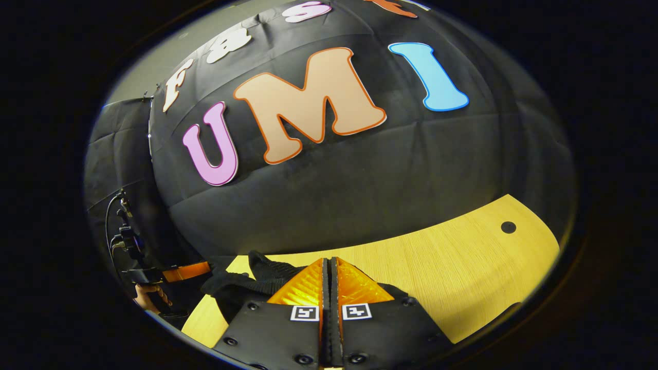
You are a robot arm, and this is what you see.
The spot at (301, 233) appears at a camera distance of 56.2 cm.
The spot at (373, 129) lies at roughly 38.9 cm from the camera.
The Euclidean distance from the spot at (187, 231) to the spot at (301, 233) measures 70.5 cm.
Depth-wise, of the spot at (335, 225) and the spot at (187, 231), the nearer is the spot at (335, 225).
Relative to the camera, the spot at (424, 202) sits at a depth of 45.0 cm.
